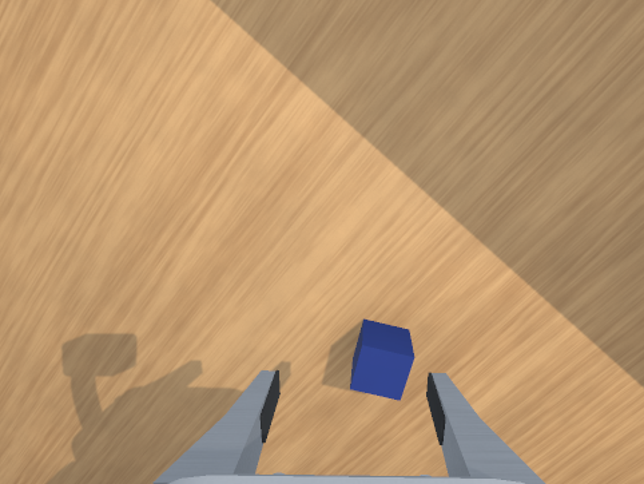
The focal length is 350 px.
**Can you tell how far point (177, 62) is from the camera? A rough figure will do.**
Roughly 25 centimeters from the viewpoint.

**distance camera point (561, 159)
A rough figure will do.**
Approximately 23 centimeters.

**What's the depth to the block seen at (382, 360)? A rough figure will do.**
Around 25 centimeters.

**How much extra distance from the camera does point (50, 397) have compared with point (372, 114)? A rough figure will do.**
About 11 centimeters further away.

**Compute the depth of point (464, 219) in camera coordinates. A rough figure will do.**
Approximately 25 centimeters.

